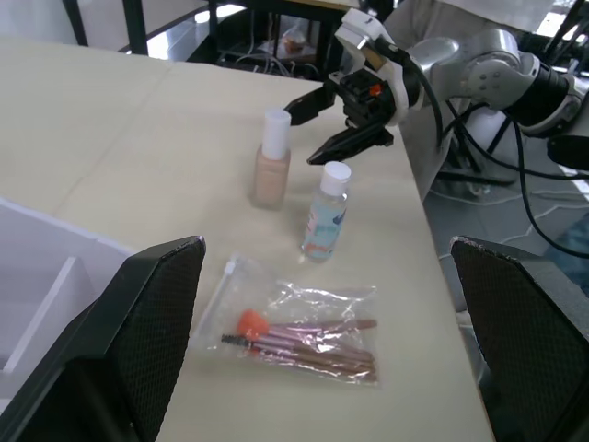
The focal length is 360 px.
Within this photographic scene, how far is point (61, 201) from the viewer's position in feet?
1.33

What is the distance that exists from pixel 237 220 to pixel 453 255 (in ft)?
1.07

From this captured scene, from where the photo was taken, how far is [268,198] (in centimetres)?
41.9

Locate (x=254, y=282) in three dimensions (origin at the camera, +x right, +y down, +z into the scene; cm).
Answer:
(-3.7, 6.2, 35.1)

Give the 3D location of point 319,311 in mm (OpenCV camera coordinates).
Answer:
(24, 86, 335)

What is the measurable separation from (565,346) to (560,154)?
40.1 centimetres

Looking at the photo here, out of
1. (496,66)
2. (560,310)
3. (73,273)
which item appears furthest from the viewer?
(496,66)

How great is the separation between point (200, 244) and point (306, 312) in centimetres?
24.9

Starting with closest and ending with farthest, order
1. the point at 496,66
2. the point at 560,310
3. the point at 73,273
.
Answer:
1. the point at 560,310
2. the point at 73,273
3. the point at 496,66

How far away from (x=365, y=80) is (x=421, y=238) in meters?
0.19

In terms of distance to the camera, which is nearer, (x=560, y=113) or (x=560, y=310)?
(x=560, y=310)

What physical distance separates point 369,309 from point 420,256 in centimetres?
10.0

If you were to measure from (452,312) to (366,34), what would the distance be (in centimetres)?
27.3

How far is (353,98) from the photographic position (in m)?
0.36

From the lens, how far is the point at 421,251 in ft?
1.34

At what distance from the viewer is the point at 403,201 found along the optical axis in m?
0.47

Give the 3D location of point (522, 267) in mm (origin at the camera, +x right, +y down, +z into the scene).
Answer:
(46, 10, 73)

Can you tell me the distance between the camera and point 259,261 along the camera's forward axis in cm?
37.1

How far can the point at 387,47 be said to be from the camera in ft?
1.06

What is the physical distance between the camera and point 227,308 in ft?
1.07

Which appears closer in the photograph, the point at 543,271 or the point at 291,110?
the point at 543,271

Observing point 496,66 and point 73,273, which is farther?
point 496,66

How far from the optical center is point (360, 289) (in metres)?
0.36
